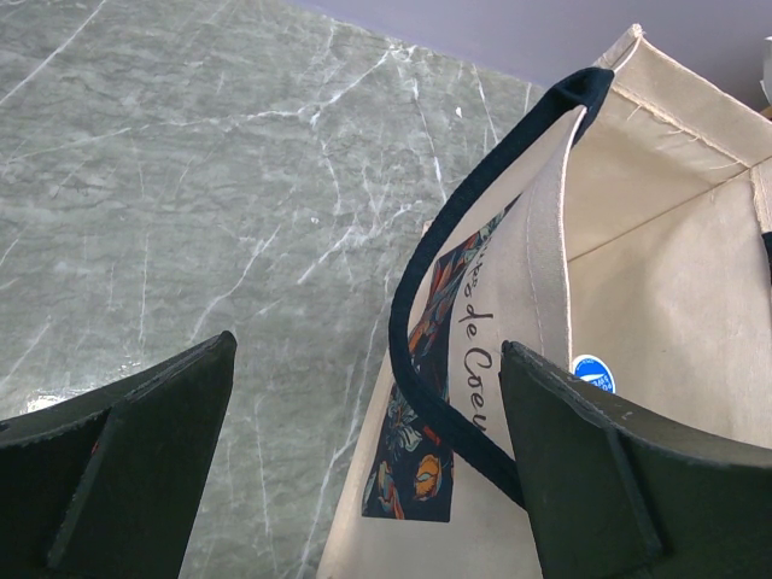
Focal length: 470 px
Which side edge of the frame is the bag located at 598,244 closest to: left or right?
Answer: right
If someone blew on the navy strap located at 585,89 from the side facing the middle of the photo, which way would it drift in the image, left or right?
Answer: right
